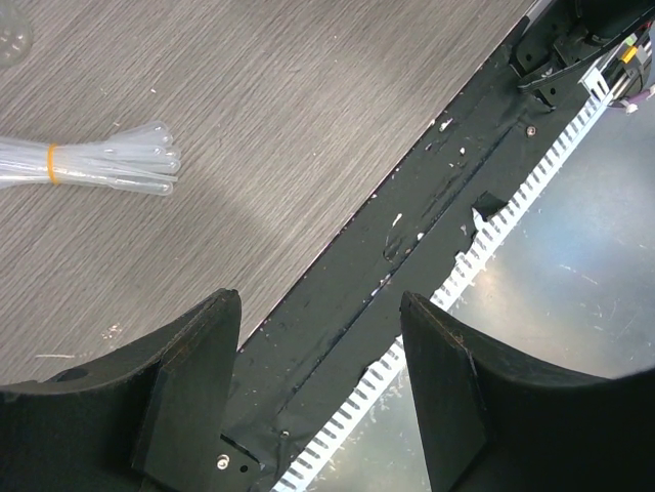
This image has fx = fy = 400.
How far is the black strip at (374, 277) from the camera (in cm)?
35.4
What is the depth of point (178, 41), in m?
0.28
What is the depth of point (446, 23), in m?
0.34
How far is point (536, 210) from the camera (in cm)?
39.0
